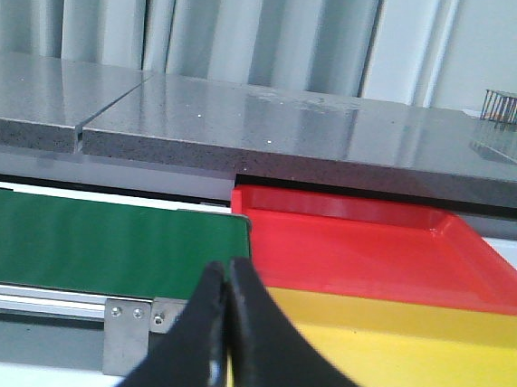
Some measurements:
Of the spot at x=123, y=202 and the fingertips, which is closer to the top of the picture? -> The spot at x=123, y=202
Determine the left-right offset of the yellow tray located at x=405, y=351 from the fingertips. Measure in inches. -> 6.2 in to the right
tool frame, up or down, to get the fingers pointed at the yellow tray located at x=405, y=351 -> Down
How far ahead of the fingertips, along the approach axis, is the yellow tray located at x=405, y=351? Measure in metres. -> About 0.225 m
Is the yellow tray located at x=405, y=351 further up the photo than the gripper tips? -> No
